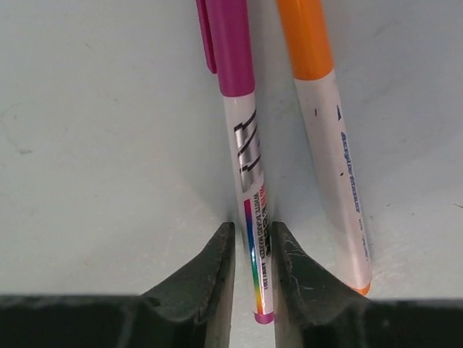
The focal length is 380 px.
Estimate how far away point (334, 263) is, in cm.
15.7
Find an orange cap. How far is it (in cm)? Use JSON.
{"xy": [315, 53], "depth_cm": 11.1}
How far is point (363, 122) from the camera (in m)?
0.132
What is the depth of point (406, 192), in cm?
14.7
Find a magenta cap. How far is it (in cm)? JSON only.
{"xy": [226, 66], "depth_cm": 11.2}
